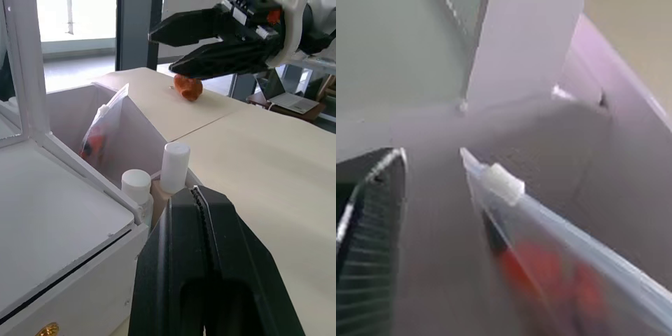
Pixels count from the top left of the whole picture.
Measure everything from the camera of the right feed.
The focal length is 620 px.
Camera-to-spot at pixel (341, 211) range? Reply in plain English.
It's 2.9 in away.

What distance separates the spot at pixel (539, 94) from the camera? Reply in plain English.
Approximately 9.1 in.

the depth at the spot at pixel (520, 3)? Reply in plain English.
Somewhere near 7.5 in.

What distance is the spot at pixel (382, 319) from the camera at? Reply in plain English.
Close to 3.2 in.

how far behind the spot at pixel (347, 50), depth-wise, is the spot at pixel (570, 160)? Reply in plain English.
1.6 in more distance.

